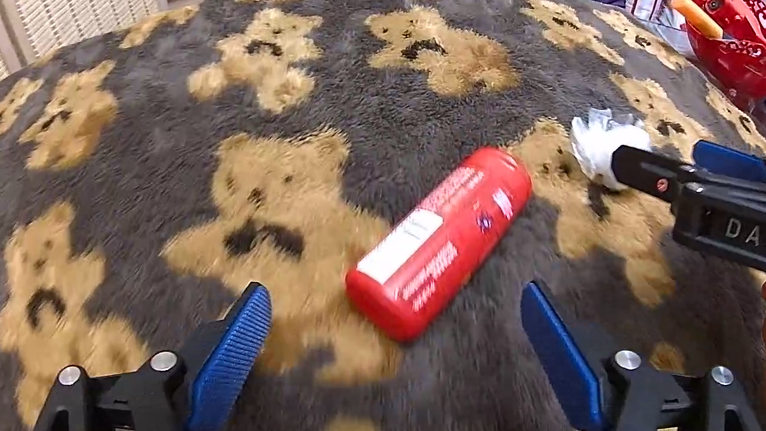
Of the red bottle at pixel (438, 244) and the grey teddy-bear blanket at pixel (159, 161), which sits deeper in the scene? grey teddy-bear blanket
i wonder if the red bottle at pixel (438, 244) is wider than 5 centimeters No
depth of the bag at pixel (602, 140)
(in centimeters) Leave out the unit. 16.6
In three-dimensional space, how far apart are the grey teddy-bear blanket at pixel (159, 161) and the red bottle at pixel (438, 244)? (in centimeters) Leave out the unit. 15.7
